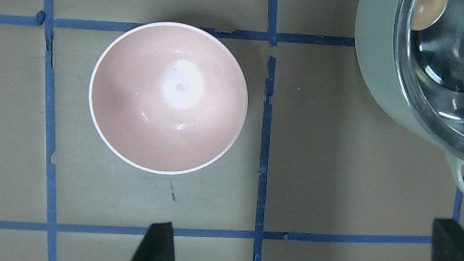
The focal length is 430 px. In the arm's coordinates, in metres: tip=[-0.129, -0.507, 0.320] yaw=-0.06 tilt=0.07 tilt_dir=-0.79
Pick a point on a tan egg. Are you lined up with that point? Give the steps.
Tan egg: pixel (432, 4)
Where the gripper would land: (262, 86)
Offset right in the image ≈ 0.159 m
Offset up in the image ≈ 0.087 m
Image right, in the arm's axes = (cos(yaw), sin(yaw)) = (cos(-0.06), sin(-0.06)) = (0.998, -0.060)
Image up, in the arm's axes = (-sin(yaw), cos(yaw)) = (0.060, 0.998)
Move = offset right × image right + offset up × image up = 0.159 × (0.998, -0.060) + 0.087 × (0.060, 0.998) = (0.164, 0.077) m
Goal = tip + move = (-0.129, -0.507) + (0.164, 0.077) = (0.035, -0.430) m
Length of the move = √(0.164² + 0.077²) = 0.181 m
Lined up (within 0.02 m)? 0.181 ≥ 0.02, so no
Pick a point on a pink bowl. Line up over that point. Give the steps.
Pink bowl: pixel (168, 95)
Where the gripper would land: (262, 86)
Offset right in the image ≈ -0.103 m
Offset up in the image ≈ -0.007 m
Image right, in the arm's axes = (cos(yaw), sin(yaw)) = (cos(-0.06), sin(-0.06)) = (0.998, -0.060)
Image up, in the arm's axes = (-sin(yaw), cos(yaw)) = (0.060, 0.998)
Move = offset right × image right + offset up × image up = -0.103 × (0.998, -0.060) + (-0.007) × (0.060, 0.998) = (-0.103, -0.001) m
Goal = tip + move = (-0.129, -0.507) + (-0.103, -0.001) = (-0.232, -0.508) m
Length of the move = √((-0.103)² + (-0.001)²) = 0.103 m
Lined up before the move (within 0.02 m)? 0.103 ≥ 0.02, so no
